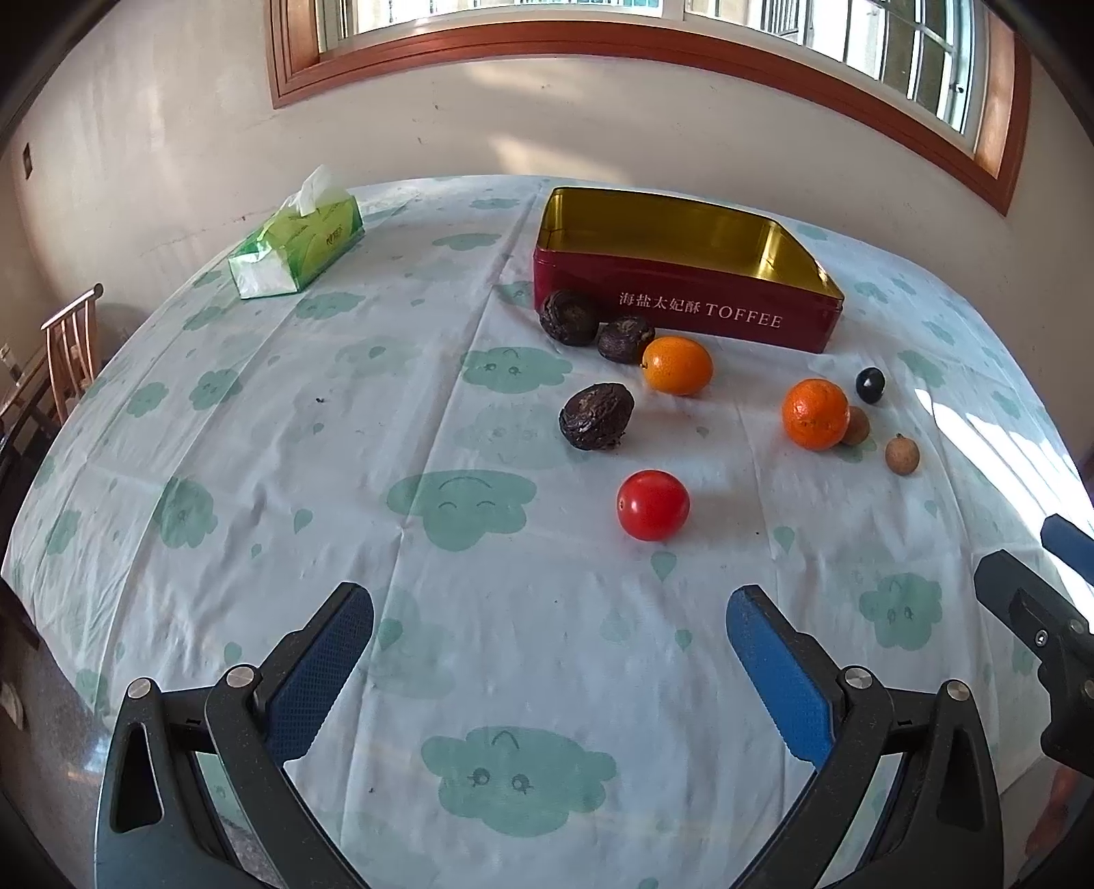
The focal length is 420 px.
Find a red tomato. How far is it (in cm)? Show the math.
Pixel: (653, 505)
Edge pixels: (616, 506), (690, 506)
Apparent size = 690 − 616 = 74 px
Real size ≈ 3.1 cm
Depth = focal length × real size ÷ apparent size = 420 × 3.1 ÷ 74 = 17.6 cm
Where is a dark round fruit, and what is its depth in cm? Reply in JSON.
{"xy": [870, 385], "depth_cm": 23.5}
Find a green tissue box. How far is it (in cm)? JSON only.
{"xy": [295, 250], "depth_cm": 30.2}
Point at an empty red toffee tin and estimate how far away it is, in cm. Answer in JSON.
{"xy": [690, 310], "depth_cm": 26.5}
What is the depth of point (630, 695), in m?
0.140
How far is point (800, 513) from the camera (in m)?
0.189
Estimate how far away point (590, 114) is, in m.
0.518
